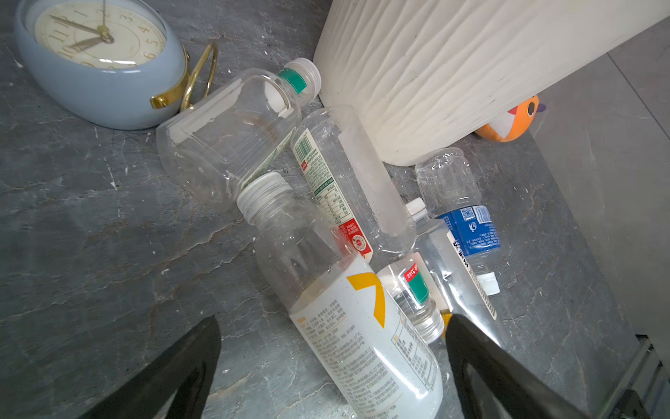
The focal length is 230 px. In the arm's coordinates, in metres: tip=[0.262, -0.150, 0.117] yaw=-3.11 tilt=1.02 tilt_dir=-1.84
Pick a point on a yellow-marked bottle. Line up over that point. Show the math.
Yellow-marked bottle: at (363, 337)
Where the gripper would land: (270, 333)
Offset right in the image ≈ 0.042 m
Offset up in the image ≈ -0.002 m
Image right, in the arm's axes = (cos(yaw), sin(yaw)) = (cos(-3.11), sin(-3.11)) = (-1.000, -0.032)
Image up, in the arm's axes = (-sin(yaw), cos(yaw)) = (0.032, -1.000)
Move = offset right × image right + offset up × image up = 0.042 × (-1.000, -0.032) + (-0.002) × (0.032, -1.000) = (-0.042, 0.001) m
Goal = tip + move = (0.262, -0.150) + (-0.042, 0.001) = (0.220, -0.149) m
Length of the move = √((-0.042)² + 0.001²) = 0.042 m
Already lined up (within 0.02 m)? 0.042 ≥ 0.02, so no
